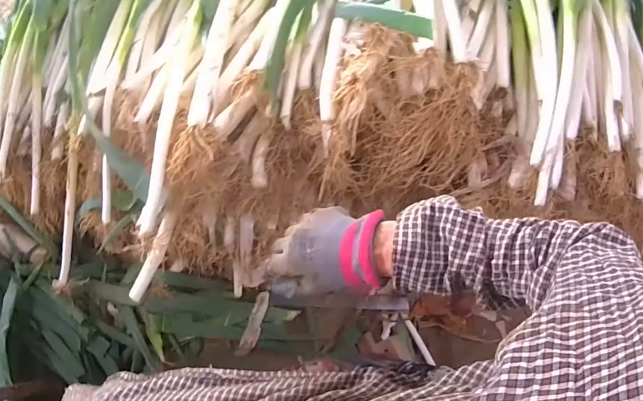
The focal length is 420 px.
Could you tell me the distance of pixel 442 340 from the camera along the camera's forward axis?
2.800 ft

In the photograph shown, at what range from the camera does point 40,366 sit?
73.2cm

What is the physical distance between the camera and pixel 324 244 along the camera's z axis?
412mm

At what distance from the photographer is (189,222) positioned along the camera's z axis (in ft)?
2.043

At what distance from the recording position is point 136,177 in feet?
1.944

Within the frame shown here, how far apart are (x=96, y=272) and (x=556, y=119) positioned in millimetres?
902

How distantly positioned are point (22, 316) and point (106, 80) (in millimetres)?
592

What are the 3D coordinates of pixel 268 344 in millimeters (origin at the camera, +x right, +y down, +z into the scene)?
(-108, 304, 840)

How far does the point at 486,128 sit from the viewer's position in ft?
2.033

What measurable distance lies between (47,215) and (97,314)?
234 millimetres

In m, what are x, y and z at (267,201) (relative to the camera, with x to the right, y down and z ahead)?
(-0.082, 0.002, 0.635)

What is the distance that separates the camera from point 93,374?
742 millimetres

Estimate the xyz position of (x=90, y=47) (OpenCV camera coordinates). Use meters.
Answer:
(-0.426, -0.281, 0.654)

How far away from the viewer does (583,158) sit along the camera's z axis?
0.618m

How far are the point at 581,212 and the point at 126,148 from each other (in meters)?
0.762

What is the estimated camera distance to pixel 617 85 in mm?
568
